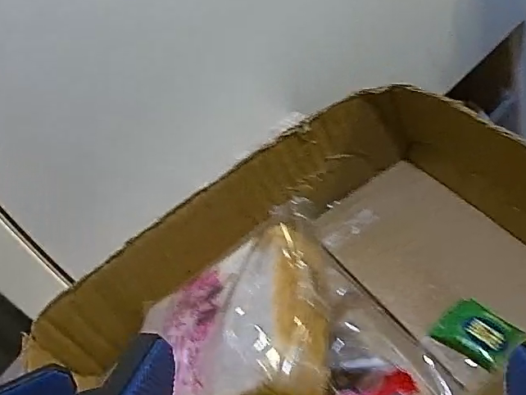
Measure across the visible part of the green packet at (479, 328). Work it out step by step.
Physical size ~ 2.4 cm
Edge pixels: (462, 355), (491, 311)
Size in pixels = sqrt((491 - 462)**2 + (355 - 311)**2) = 53 px
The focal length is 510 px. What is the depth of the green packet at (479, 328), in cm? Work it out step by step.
Distance = focal length * physical size / size in pixels = 510 * 2.4 / 53 = 23.1 cm
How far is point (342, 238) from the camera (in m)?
0.290
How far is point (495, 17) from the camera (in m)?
0.583
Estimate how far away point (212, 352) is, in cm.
19.5
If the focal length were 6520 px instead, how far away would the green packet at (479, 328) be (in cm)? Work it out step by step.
Distance = focal length * physical size / size in pixels = 6520 * 2.4 / 53 = 295.2 cm
